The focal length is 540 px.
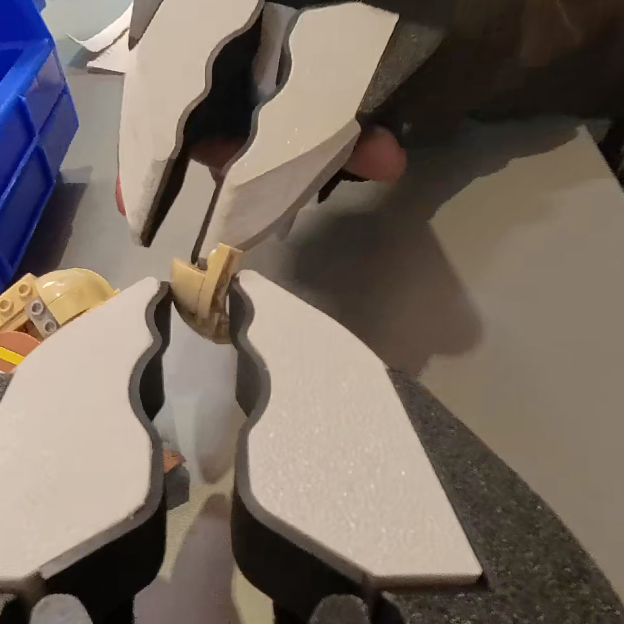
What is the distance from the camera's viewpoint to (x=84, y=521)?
2.53 inches

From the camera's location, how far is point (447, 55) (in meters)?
0.296

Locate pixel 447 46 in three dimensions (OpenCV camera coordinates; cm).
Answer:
(6.2, -13.2, 29.3)

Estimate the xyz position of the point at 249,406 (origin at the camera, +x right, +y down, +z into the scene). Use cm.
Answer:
(-1.3, 1.8, 10.4)

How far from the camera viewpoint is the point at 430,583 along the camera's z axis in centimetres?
6.6

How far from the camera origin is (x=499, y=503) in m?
0.078

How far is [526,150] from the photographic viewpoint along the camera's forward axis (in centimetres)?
34.1

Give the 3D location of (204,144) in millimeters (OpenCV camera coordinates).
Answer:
(-40, -60, 191)

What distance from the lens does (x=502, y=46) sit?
31.6 cm

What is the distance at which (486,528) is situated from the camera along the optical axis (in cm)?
7.4

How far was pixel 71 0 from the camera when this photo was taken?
1.780 feet

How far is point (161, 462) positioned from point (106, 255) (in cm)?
22.6

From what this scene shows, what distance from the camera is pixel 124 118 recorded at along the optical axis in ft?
0.463
